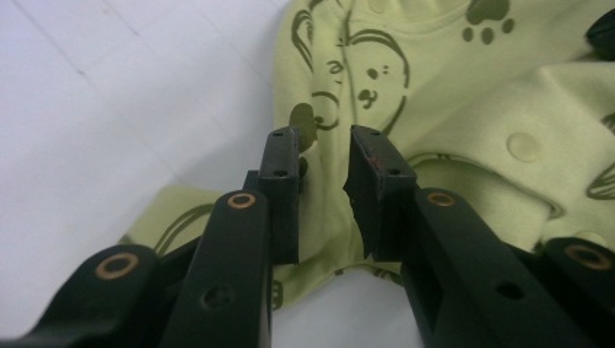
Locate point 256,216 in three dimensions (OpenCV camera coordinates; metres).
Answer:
(-0.012, 0.010, 0.073)

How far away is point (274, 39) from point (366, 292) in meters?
0.127

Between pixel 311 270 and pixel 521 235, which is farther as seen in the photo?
pixel 311 270

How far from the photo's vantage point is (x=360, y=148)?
10.0 centimetres

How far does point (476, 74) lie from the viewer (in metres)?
0.153

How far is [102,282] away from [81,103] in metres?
0.116

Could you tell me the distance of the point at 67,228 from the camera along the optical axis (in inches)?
5.23

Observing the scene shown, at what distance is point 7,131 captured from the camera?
13.5cm

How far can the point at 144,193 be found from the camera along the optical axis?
13.8cm

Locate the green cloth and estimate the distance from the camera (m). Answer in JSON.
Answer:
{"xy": [450, 93], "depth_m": 0.150}

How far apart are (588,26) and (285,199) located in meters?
0.167

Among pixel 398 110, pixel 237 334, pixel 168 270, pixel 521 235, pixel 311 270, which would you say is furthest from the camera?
pixel 398 110

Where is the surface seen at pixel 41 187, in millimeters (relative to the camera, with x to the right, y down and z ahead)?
(-114, 6, 134)

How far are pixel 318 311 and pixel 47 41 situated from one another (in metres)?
0.173

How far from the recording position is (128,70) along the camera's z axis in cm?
14.4

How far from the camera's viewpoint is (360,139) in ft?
0.341

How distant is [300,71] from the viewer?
12.8 cm

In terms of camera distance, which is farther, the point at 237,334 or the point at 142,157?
the point at 142,157
